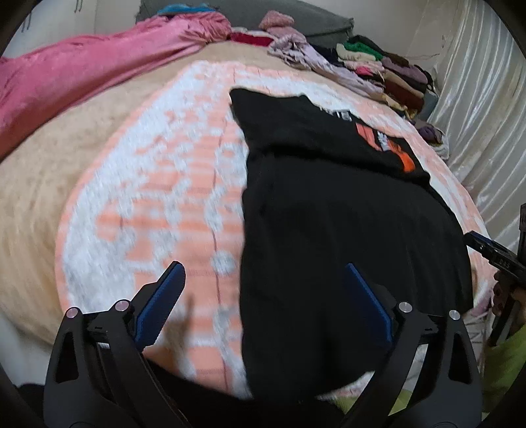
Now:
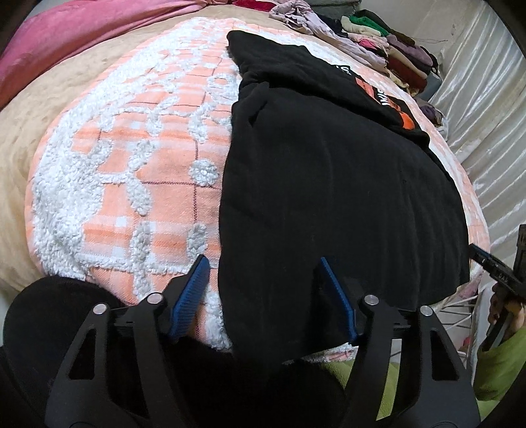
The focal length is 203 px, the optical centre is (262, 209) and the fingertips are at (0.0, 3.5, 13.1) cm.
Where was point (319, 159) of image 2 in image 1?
[323, 241]
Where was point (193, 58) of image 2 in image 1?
[199, 123]
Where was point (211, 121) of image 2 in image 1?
[224, 209]
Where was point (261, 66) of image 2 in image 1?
[267, 137]
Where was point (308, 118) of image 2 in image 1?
[312, 198]
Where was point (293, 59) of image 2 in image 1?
[296, 119]
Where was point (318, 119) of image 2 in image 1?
[321, 196]
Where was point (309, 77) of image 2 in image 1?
[313, 142]
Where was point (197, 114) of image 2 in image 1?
[210, 202]
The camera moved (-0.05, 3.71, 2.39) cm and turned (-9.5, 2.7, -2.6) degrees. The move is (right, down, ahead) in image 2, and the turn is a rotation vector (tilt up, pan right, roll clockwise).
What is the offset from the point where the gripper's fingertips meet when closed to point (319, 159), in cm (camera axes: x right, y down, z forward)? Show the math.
In image 1: (323, 241)
Lens distortion: small
Corrected for the turn = (323, 241) rotated by (9.5, -2.7, 2.6) degrees = (311, 209)
Shift in y = 209 − 159 = 50 px
Pixels from centre = 209 − 209 = 0 px
Depth = (focal length × move down − pixels from centre × move ahead) / shift = (203 × 3.71 − 0 × 2.39) / 50 = (753.13 − 0) / 50 = 753.13 / 50 = 15.1 cm
Right of the camera ≈ 4.4 cm
Down from the camera ≈ -3.9 cm
Offset = (right, down, depth) − fingertips = (4.4, -3.9, 15.1) − (0.0, 3.5, 13.1) = (4.4, -7.4, 2.0) cm
Between the fingers? no
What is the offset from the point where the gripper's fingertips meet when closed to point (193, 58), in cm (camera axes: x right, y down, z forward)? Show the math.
In image 1: (199, 123)
Lens distortion: too large to triangulate
Depth ≈ 20.1 cm
Right of the camera ≈ -9.3 cm
Down from the camera ≈ -20.0 cm
Offset = (right, down, depth) − fingertips = (-9.3, -20.0, 20.1) − (0.0, 3.5, 13.1) = (-9.3, -23.5, 7.0) cm
Between the fingers? no
